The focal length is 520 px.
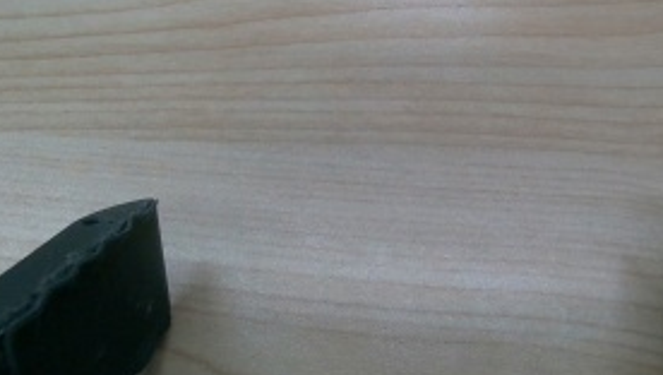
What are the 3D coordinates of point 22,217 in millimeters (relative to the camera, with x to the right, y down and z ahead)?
(-81, 8, 146)

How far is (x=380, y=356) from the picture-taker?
0.395 ft

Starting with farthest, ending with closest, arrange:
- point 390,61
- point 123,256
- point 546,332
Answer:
point 390,61 → point 546,332 → point 123,256

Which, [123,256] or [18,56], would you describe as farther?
[18,56]

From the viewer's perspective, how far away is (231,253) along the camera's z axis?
134 mm

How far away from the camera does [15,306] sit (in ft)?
0.212

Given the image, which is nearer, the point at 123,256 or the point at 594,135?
the point at 123,256

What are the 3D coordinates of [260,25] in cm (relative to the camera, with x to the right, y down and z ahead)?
(-2.1, -4.9, 16.1)

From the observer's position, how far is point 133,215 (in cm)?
8.8

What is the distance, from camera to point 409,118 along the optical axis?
14.2 centimetres

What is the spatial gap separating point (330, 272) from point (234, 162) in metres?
0.041

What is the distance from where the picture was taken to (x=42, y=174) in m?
0.150

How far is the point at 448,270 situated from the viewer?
0.126 metres

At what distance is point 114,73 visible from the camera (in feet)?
0.527

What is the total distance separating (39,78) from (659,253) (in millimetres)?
179

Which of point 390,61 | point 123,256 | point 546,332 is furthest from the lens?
point 390,61

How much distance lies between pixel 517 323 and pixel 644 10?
0.336 ft

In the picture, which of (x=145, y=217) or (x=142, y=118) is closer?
(x=145, y=217)

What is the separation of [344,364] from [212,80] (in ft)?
0.289

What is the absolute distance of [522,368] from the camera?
115 mm

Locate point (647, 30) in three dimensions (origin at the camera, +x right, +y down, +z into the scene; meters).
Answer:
(0.093, -0.046, 0.145)

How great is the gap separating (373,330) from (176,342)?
0.047 metres

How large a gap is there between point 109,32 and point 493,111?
119 millimetres
